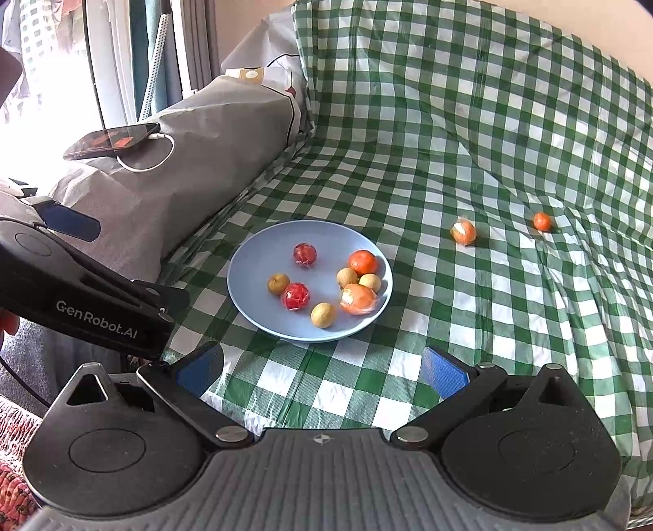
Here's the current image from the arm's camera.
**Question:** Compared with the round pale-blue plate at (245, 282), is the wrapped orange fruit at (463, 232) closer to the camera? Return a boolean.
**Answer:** false

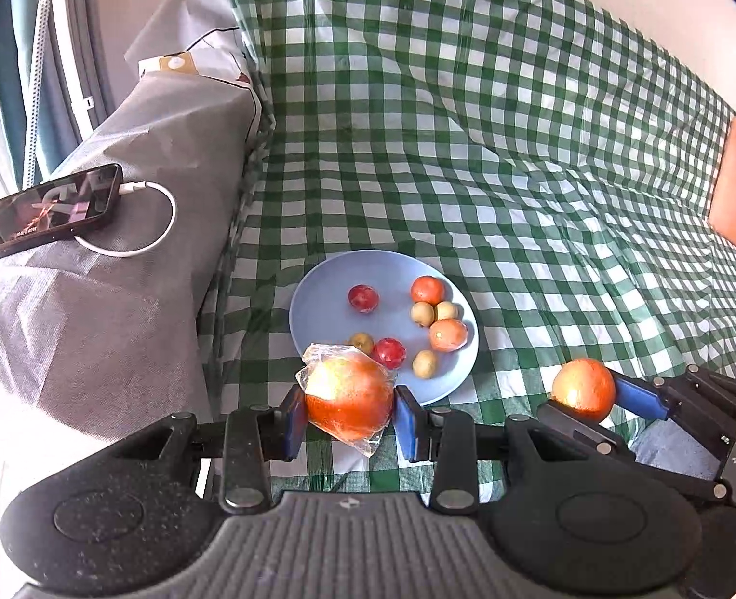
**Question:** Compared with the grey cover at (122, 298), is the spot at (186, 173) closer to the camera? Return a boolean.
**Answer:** false

